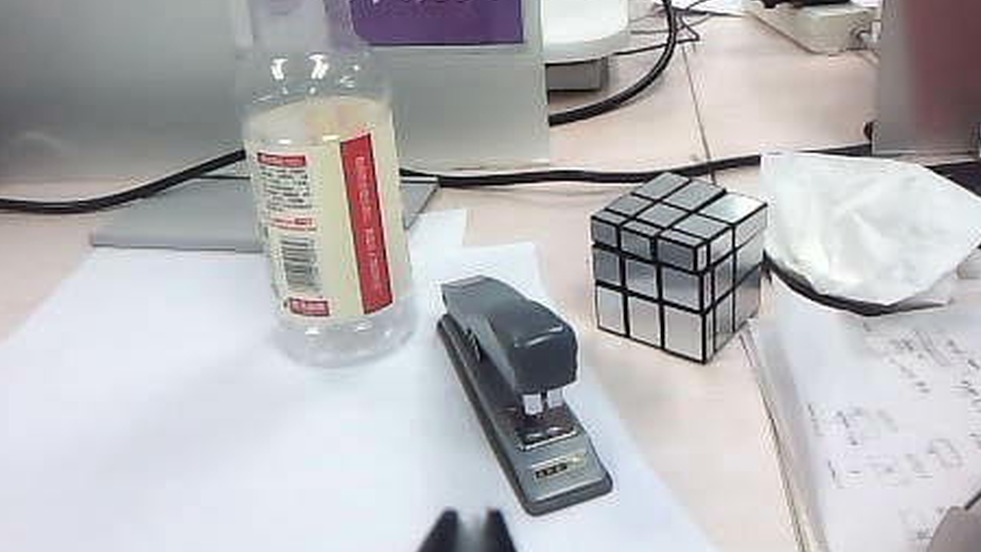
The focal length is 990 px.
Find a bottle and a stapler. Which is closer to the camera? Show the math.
Bottle: pixel (315, 90), depth ≈ 40.7 cm
Stapler: pixel (513, 348), depth ≈ 35.6 cm
Depths: 35.6 < 40.7
Closer to the camera: stapler
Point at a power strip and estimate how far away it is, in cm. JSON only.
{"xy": [822, 29], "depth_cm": 82.5}
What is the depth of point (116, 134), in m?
0.654
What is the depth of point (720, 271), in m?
0.425
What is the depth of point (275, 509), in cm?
36.2
